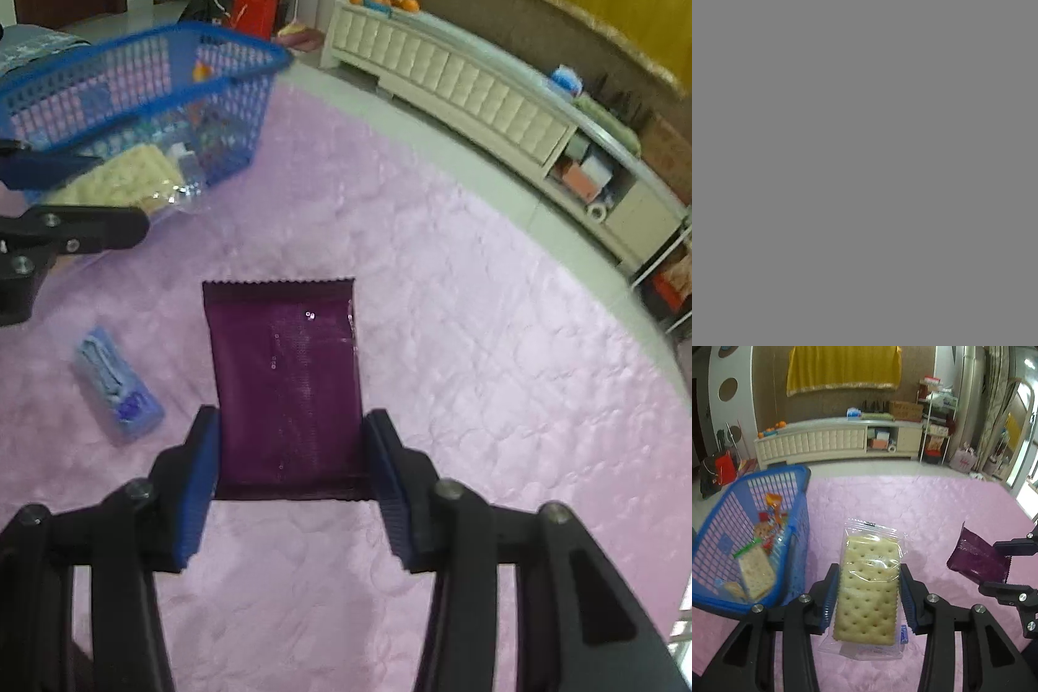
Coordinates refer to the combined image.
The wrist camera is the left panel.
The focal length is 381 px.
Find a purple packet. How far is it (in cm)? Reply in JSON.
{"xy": [286, 382], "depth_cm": 11.5}
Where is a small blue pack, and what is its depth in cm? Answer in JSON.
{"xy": [118, 388], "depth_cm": 21.5}
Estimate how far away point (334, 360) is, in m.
0.117
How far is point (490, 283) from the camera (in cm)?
33.1
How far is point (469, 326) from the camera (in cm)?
30.0
